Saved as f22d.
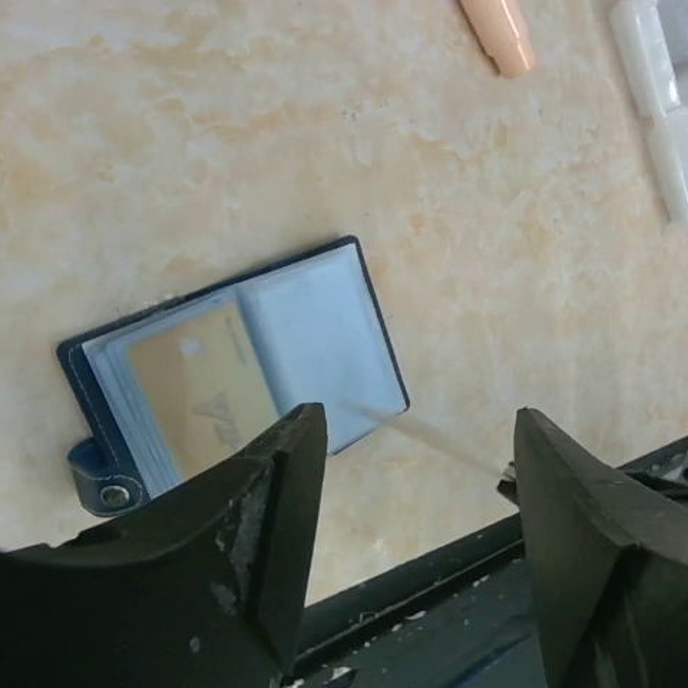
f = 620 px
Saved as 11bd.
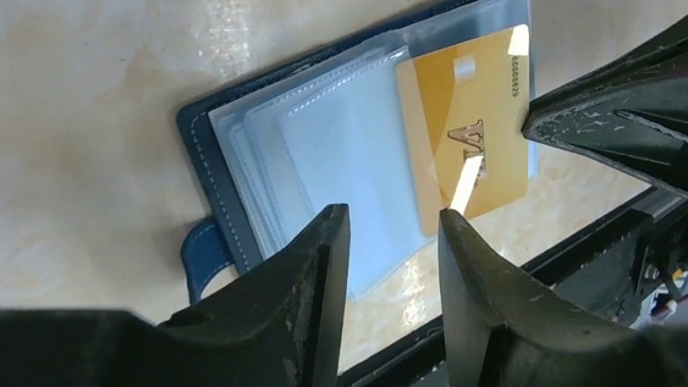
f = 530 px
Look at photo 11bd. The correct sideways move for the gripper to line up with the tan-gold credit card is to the right.
